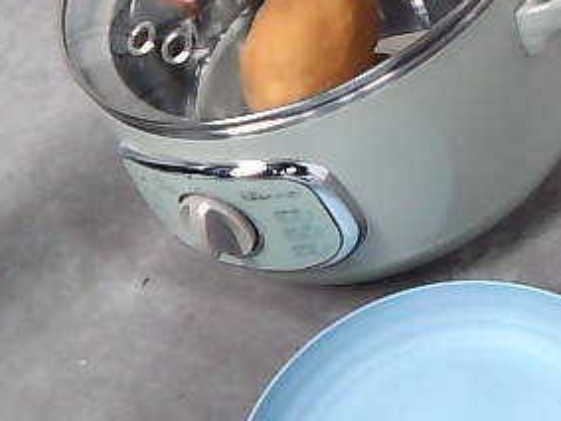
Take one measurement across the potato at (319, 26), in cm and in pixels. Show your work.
True size ≈ 7.4 cm
Opposite edges: (240, 53), (379, 7)
Apparent size = √((379 - 240)² + (53 - 7)²) = 146 px
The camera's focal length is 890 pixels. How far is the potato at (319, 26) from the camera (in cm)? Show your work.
Distance from the camera = focal length · true size / apparent size = 890 · 7.4 / 146 = 45.1 cm
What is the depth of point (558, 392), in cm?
38.9
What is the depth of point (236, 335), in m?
0.48
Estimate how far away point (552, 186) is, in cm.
44.9
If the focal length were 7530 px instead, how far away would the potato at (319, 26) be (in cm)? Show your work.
Distance from the camera = focal length · true size / apparent size = 7530 · 7.4 / 146 = 381.7 cm
